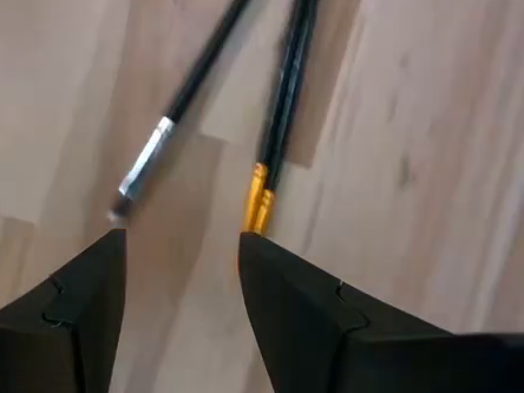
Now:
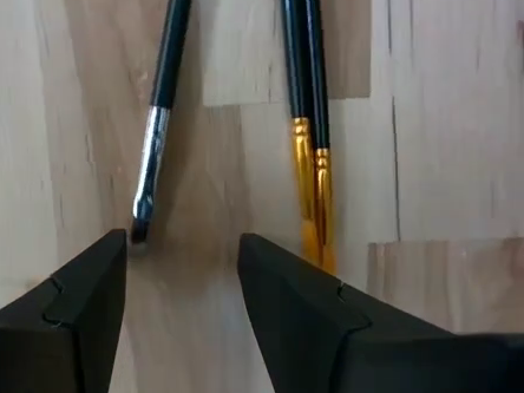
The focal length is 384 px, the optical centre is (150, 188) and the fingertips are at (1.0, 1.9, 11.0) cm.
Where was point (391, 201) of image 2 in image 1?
[301, 245]
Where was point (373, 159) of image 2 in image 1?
[299, 213]
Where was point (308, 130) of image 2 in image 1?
[264, 175]
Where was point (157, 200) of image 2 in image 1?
[142, 186]
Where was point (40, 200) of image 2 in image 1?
[48, 156]
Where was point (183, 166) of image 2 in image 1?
[168, 171]
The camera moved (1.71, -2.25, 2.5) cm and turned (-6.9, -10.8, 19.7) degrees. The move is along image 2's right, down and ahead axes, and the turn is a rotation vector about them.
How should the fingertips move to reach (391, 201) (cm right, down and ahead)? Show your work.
In image 1: (301, 245)
Lens distortion: small
Without the rotation = (301, 245) rotated by (6.9, 10.8, -19.7) degrees = (394, 130)
Disparity in y = 130 - 201 = -71 px
Pixels from centre = 130 - 188 = -58 px
Depth = (focal length · move down - pixels from centre · move ahead) / disparity = (384 · (-2.25) - (-58) · 2.5) / (-71) = (-864 - (-145)) / (-71) = -719 / (-71) = 10.1 cm
Right of the camera = (x - centre x) · depth / focal length = (391 - 150) · 10.1 / 384 = 6.3 cm
Down from the camera = (y - centre y) · depth / focal length = (201 - 188) · 10.1 / 384 = 0.3 cm
From the fingertips = (right, down, depth) - fingertips = (6.3, 0.3, 10.1) - (1.0, 1.9, 11.0) = (5.3, -1.6, -0.9) cm
If I closed now, would that point be between the fingertips? no
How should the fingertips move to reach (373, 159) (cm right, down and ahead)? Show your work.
In image 1: (299, 213)
Lens distortion: small
Without the rotation = (299, 213) rotated by (6.9, 10.8, -19.7) degrees = (382, 97)
Disparity in y = 97 - 159 = -62 px
Pixels from centre = 97 - 188 = -91 px
Depth = (focal length · move down - pixels from centre · move ahead) / disparity = (384 · (-2.25) - (-91) · 2.5) / (-62) = (-864 - (-227.5)) / (-62) = -636.5 / (-62) = 10.3 cm
Right of the camera = (x - centre x) · depth / focal length = (373 - 150) · 10.3 / 384 = 6.0 cm
Down from the camera = (y - centre y) · depth / focal length = (159 - 188) · 10.3 / 384 = -0.8 cm
From the fingertips = (right, down, depth) - fingertips = (6.0, -0.8, 10.3) - (1.0, 1.9, 11.0) = (5.0, -2.7, -0.7) cm
If I closed now, would that point be between the fingertips? no
